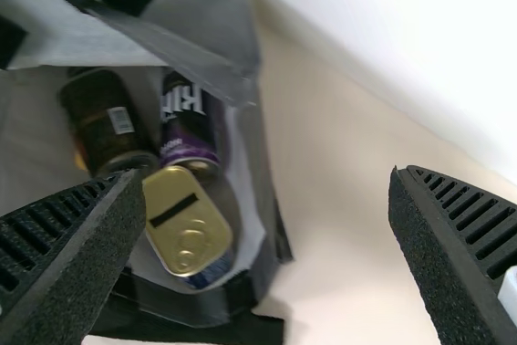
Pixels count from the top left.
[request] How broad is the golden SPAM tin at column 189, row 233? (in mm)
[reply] roughly 57 mm
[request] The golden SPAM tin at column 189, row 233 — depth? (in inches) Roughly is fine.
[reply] roughly 11 in
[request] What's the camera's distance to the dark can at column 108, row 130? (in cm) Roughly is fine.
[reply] roughly 32 cm
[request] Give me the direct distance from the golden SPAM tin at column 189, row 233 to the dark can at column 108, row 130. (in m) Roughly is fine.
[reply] roughly 0.12 m
